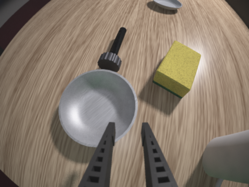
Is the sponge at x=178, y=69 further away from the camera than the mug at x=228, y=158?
Yes
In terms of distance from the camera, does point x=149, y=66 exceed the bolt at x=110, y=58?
Yes
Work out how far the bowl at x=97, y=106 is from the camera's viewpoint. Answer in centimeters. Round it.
Approximately 18 cm.
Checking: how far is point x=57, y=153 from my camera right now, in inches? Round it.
6 in.
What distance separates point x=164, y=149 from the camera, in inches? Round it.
Maybe 6 in.
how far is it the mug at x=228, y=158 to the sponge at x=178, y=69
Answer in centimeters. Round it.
About 15 cm, straight-line.
